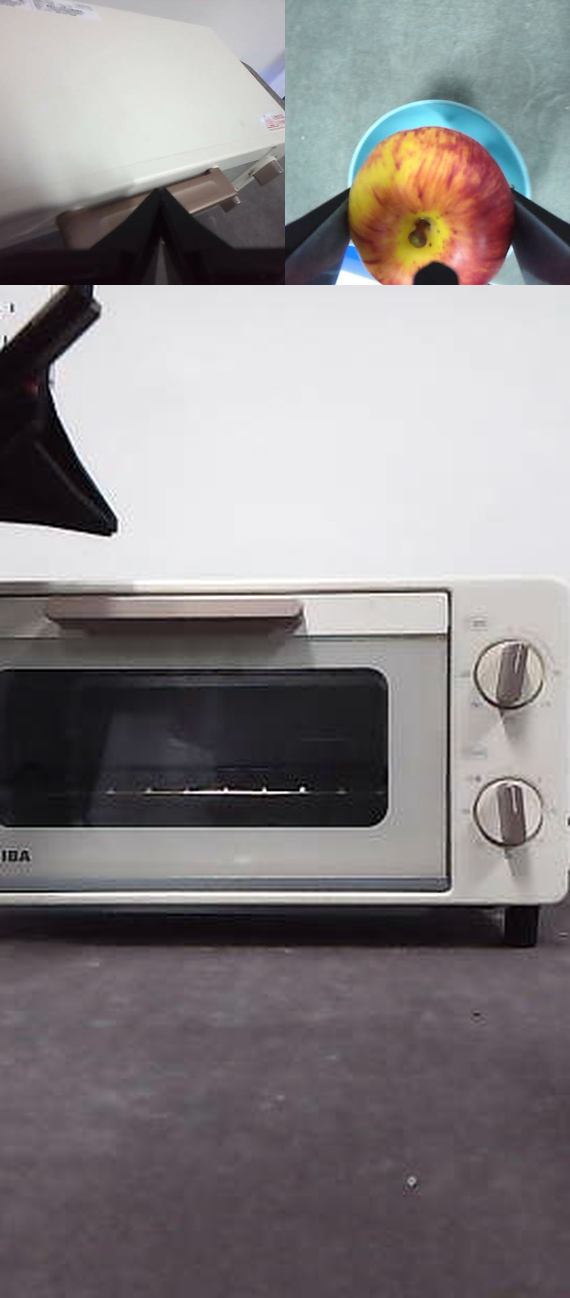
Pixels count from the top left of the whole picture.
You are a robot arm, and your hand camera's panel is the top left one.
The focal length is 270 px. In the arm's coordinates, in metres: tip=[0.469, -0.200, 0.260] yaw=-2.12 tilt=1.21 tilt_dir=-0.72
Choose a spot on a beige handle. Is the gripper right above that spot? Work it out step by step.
Beige handle: pixel (197, 192)
Going straight down, the gripper lands at: (137, 238)
Offset right in the picture: about 0.048 m
Offset up in the picture: about 0.050 m
Picture right, in the arm's axes = (cos(yaw), sin(yaw)) = (cos(-2.12), sin(-2.12)) = (-0.522, -0.853)
Picture up, in the arm's axes = (-sin(yaw), cos(yaw)) = (0.853, -0.522)
Move = offset right * picture right + offset up * picture up = 0.048 * (-0.522, -0.853) + 0.050 * (0.853, -0.522) = (0.018, -0.067) m
Goal = tip + move = (0.469, -0.200) + (0.018, -0.067) = (0.487, -0.267) m
Distance to move = sqrt(0.018^2 + (-0.067)^2) = 0.069 m
Lined up (within 0.02 m)? 0.069 >= 0.02, so no
